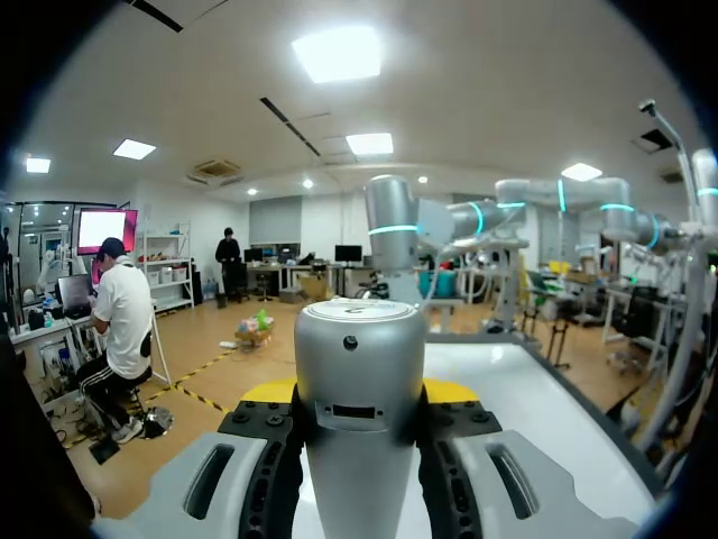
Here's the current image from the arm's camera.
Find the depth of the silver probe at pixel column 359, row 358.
Roughly 7 cm.
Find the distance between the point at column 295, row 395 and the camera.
Maybe 9 cm.
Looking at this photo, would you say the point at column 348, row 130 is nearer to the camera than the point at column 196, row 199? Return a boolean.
true
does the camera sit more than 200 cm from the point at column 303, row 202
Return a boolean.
true
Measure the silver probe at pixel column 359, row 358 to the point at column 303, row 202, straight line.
Best guess: 561 cm.
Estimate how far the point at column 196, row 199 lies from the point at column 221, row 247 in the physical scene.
I'd say 127 cm.
